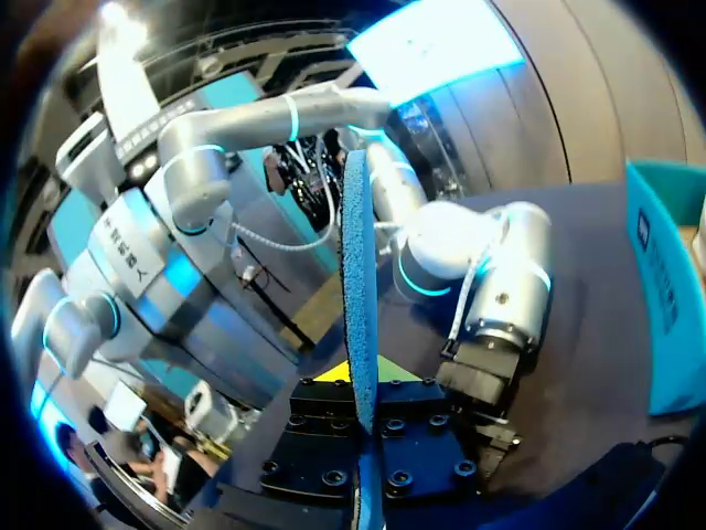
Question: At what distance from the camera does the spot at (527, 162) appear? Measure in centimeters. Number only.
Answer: 128.2

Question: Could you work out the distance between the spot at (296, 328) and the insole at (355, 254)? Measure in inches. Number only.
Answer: 52.3

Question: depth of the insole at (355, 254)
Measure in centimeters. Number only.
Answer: 6.2

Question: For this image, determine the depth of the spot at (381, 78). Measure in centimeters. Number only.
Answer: 122.1

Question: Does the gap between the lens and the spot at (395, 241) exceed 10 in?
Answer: Yep.

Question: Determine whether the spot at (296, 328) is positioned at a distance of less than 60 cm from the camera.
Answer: Nope.

